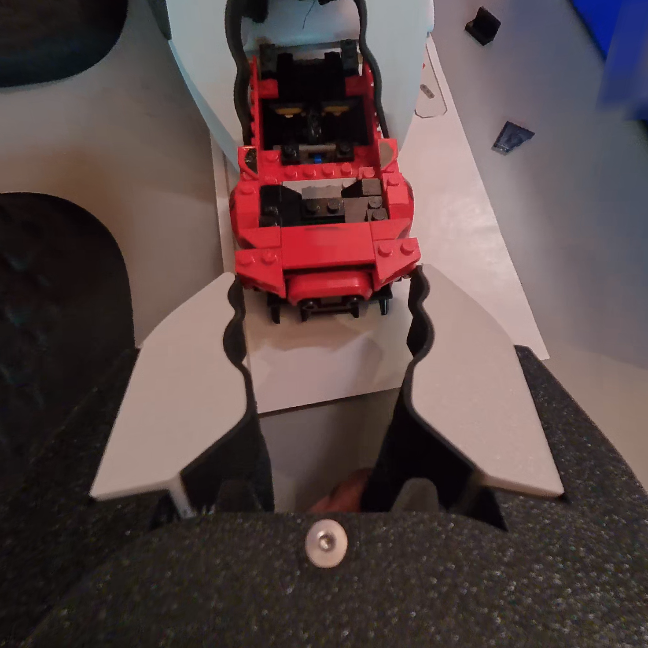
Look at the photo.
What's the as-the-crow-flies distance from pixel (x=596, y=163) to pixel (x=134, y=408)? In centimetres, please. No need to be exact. 23 cm
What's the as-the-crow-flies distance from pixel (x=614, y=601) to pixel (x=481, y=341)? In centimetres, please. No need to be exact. 5 cm
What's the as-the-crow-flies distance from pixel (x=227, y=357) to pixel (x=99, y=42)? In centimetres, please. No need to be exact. 21 cm
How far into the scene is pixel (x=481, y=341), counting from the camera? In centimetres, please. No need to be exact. 9 cm
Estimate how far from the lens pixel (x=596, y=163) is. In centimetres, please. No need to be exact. 17 cm
